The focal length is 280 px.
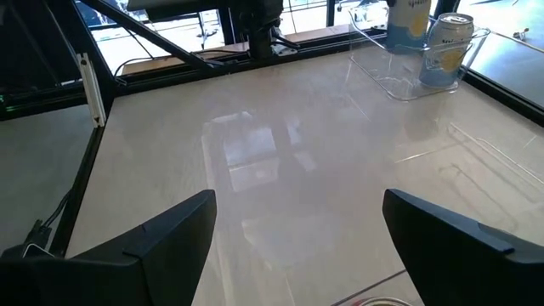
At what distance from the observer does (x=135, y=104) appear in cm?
59.3

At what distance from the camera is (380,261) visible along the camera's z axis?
1.007 ft

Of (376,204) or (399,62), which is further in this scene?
(399,62)

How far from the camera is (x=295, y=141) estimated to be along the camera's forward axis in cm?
46.7

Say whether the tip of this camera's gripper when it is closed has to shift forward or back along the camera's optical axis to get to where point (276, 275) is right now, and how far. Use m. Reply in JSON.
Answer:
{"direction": "forward", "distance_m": 0.195}

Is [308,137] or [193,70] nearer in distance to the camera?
[308,137]

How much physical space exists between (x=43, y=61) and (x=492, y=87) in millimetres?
2827

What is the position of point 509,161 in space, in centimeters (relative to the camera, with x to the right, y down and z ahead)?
(33.7, 1.3, 39.6)

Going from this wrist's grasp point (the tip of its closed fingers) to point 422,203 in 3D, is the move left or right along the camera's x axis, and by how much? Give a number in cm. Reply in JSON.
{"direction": "right", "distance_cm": 3.7}

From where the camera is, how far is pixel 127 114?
56.8cm

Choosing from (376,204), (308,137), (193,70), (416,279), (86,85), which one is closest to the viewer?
(416,279)

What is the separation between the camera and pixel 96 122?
544 mm

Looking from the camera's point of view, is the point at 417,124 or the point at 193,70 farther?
the point at 193,70

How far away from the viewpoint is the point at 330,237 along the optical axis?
0.333 metres

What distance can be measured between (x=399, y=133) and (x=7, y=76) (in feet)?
9.473

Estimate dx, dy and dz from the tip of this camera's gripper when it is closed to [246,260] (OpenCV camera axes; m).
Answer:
(-0.046, 0.106, 0.211)

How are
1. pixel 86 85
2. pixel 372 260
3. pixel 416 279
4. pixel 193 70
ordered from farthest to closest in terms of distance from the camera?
pixel 193 70 → pixel 86 85 → pixel 372 260 → pixel 416 279

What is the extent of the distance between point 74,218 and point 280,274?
0.300 m

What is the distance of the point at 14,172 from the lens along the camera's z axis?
466 mm

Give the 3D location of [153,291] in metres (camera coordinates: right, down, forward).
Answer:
(-0.029, 0.032, 0.063)

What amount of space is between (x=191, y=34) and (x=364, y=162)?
115.83 inches

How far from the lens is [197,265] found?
8.8 centimetres

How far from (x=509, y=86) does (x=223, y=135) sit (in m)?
0.557

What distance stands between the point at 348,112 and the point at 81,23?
0.547 meters

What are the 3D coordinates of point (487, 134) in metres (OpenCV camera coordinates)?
(0.341, -0.030, 0.443)

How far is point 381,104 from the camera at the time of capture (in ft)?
1.729

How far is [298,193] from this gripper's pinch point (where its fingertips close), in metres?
0.281
